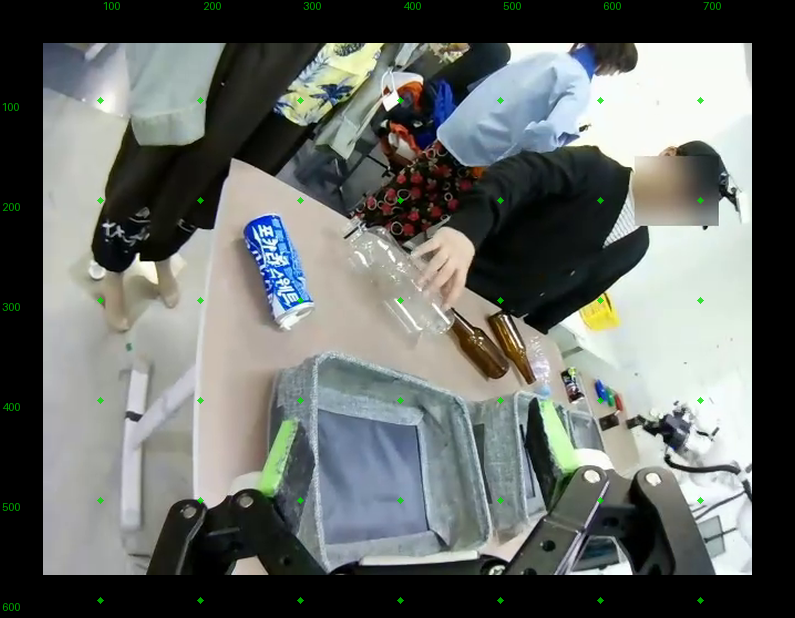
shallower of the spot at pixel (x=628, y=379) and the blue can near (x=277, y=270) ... the blue can near (x=277, y=270)
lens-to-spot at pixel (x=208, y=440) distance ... 34 centimeters
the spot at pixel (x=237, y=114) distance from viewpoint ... 52 centimeters
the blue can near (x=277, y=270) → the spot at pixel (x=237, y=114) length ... 27 centimeters
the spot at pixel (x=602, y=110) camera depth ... 232 centimeters
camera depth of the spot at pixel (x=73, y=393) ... 84 centimeters
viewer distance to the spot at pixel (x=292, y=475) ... 11 centimeters
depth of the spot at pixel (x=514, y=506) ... 54 centimeters
